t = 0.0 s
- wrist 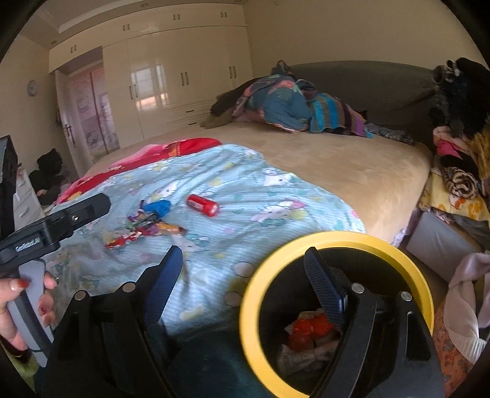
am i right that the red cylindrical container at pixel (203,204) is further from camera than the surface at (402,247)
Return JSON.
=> {"estimate": false}
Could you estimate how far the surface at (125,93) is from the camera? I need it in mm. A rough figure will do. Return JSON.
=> {"estimate_mm": 1974}
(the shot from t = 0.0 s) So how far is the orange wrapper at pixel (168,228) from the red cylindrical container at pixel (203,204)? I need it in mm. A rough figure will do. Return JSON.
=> {"estimate_mm": 110}
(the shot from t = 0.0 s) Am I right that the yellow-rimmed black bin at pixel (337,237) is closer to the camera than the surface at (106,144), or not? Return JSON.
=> {"estimate": true}
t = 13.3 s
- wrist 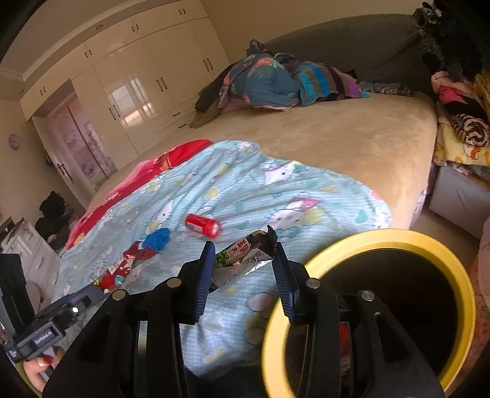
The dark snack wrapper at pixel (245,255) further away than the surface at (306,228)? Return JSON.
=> {"estimate": false}
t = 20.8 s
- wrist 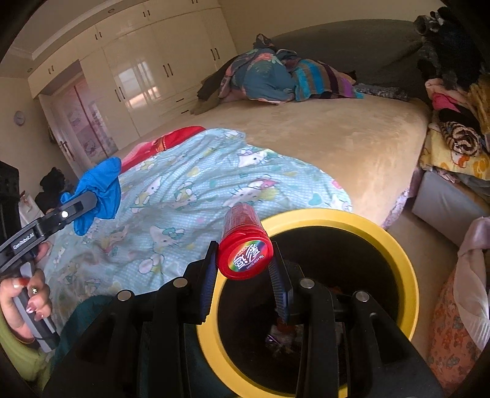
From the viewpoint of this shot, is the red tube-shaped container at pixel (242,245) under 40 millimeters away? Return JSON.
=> {"estimate": false}
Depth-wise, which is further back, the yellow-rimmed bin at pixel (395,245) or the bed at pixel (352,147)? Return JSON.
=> {"estimate": "bed"}
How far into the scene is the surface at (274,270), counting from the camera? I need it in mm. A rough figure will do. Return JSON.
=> {"estimate_mm": 98}
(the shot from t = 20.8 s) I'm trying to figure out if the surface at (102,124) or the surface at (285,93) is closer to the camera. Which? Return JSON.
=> {"estimate": "surface at (285,93)"}
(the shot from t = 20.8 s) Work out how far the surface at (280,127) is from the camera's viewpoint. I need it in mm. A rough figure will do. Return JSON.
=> {"estimate_mm": 683}
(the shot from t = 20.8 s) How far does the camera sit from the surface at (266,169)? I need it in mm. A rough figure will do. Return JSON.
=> {"estimate_mm": 418}
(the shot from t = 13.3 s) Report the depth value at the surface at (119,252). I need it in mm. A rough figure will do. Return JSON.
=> {"estimate_mm": 378}
